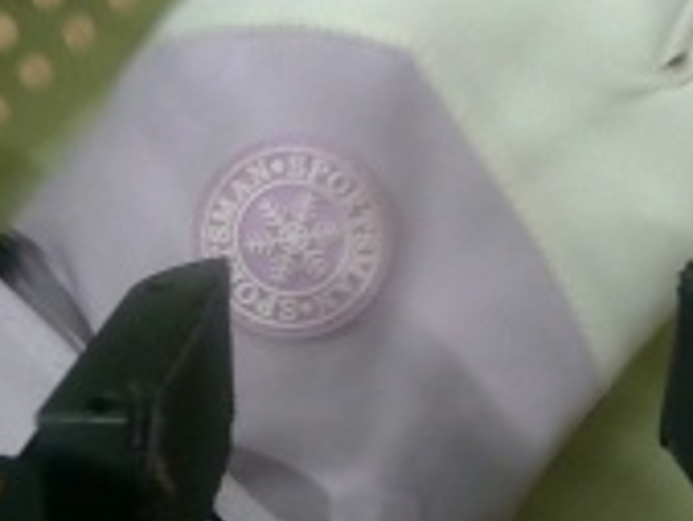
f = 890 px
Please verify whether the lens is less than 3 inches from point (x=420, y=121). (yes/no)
No.

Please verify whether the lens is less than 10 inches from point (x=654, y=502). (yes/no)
Yes.

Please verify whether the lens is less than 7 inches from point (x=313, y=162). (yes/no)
Yes.

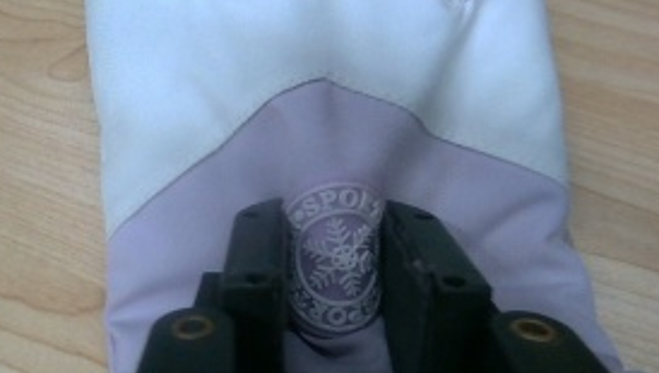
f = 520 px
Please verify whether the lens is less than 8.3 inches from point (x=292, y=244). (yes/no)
Yes.

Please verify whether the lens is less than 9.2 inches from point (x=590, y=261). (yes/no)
Yes.

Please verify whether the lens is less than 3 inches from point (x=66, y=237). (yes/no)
No.

